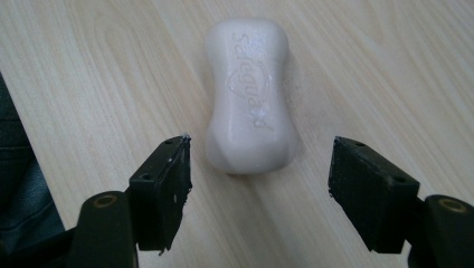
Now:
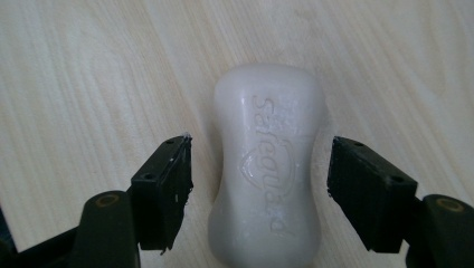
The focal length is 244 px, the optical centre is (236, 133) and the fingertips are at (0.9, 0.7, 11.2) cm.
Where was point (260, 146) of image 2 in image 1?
[241, 67]
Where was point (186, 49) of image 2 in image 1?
[179, 20]
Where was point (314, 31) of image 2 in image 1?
[278, 3]
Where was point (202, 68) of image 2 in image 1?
[193, 33]
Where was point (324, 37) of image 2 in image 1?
[286, 7]
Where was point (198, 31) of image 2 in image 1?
[188, 7]
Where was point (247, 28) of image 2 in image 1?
[226, 3]
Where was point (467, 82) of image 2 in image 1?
[399, 32]
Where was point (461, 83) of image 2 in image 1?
[394, 33]
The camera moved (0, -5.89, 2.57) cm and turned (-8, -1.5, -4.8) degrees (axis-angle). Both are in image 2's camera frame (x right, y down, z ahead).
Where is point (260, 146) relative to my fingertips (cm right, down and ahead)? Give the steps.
Same point in image 1: (241, 67)
Lens distortion: small
Without the rotation = (241, 67) rotated by (8, 1.5, 4.8) degrees = (255, 30)
Shift in y = 30 − 146 = -116 px
Pixels from centre = 30 − 133 = -103 px
Depth = (focal length × move down − pixels from centre × move ahead) ÷ shift = (244 × (-5.89) − (-103) × 2.57) ÷ (-116) = (-1437.16 − (-264.71)) ÷ (-116) = -1172.45 ÷ (-116) = 10.1 cm
Right of the camera = (x − centre x) × depth ÷ focal length = (260 − 236) × 10.1 ÷ 244 = 1.0 cm
Down from the camera = (y − centre y) × depth ÷ focal length = (146 − 133) × 10.1 ÷ 244 = 0.5 cm
Offset = (right, down, depth) − fingertips = (1.0, 0.5, 10.1) − (0.9, 0.7, 11.2) = (0.1, -0.2, -1.1) cm
Between the fingers? yes
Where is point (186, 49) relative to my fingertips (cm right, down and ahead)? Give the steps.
Same point in image 1: (179, 20)
Lens distortion: small
Without the rotation = (179, 20) rotated by (8, 1.5, 4.8) degrees = (193, -28)
Shift in y = -28 − 49 = -77 px
Pixels from centre = -28 − 133 = -161 px
Depth = (focal length × move down − pixels from centre × move ahead) ÷ shift = (244 × (-5.89) − (-161) × 2.57) ÷ (-77) = (-1437.16 − (-413.77)) ÷ (-77) = -1023.39 ÷ (-77) = 13.3 cm
Right of the camera = (x − centre x) × depth ÷ focal length = (186 − 236) × 13.3 ÷ 244 = -2.7 cm
Down from the camera = (y − centre y) × depth ÷ focal length = (49 − 133) × 13.3 ÷ 244 = -4.6 cm
Offset = (right, down, depth) − fingertips = (-2.7, -4.6, 13.3) − (0.9, 0.7, 11.2) = (-3.6, -5.3, 2.1) cm
Between the fingers? no
